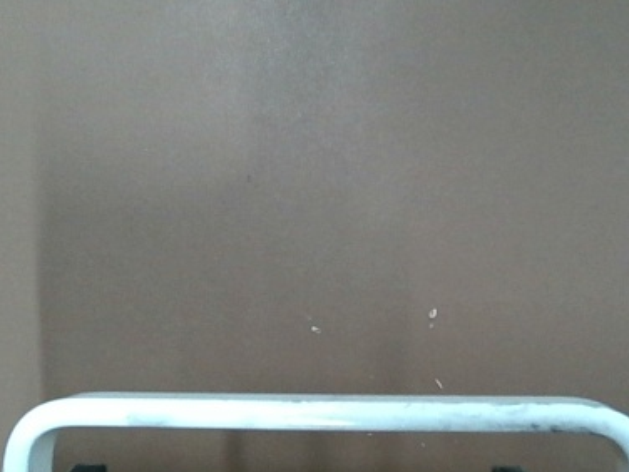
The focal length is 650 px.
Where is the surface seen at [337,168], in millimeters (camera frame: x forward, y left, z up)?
(299, -11, 31)

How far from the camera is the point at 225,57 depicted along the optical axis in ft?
1.00

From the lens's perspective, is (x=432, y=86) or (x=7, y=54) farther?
(x=7, y=54)

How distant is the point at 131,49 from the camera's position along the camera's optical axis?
1.016 feet

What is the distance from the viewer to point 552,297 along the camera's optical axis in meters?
0.29

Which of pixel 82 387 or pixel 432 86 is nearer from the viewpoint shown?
pixel 432 86

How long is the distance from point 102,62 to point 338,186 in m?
0.13

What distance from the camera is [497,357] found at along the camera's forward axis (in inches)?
11.46

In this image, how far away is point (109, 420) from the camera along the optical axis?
171mm

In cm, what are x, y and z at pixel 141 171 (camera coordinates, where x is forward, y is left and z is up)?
(31.0, 8.1, 3.0)

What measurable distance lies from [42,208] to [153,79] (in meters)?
0.08

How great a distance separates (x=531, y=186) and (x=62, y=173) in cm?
21.9

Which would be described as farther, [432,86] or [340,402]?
[432,86]

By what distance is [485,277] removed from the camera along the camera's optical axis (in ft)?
0.95

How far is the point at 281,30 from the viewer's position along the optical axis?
0.30 meters

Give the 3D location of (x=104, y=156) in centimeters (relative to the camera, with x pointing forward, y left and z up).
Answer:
(31.3, 9.9, 3.7)

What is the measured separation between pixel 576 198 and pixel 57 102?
0.805ft

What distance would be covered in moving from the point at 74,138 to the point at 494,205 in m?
0.20

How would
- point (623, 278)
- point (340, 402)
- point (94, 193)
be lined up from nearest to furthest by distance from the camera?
point (340, 402)
point (623, 278)
point (94, 193)

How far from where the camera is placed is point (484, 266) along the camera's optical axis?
11.47 inches

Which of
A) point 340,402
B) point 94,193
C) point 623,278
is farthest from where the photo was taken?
point 94,193

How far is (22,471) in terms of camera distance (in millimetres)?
171
